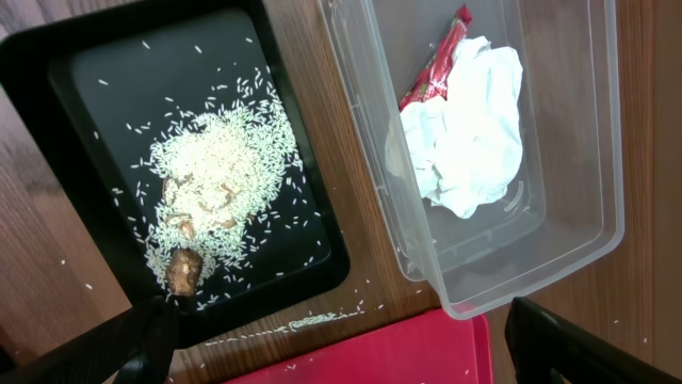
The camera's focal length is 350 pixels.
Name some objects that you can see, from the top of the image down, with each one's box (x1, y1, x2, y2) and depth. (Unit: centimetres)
clear plastic container: [320, 0, 624, 319], 36.1 cm
black tray: [0, 0, 350, 348], 27.5 cm
red shiny wrapper: [400, 5, 471, 112], 31.4 cm
white crumpled tissue: [401, 36, 522, 219], 32.8 cm
brown chunk: [164, 213, 192, 226], 31.2 cm
brown chunk: [179, 221, 195, 240], 31.6 cm
brown chunk: [166, 249, 202, 297], 30.6 cm
red cutting board: [228, 309, 493, 384], 42.1 cm

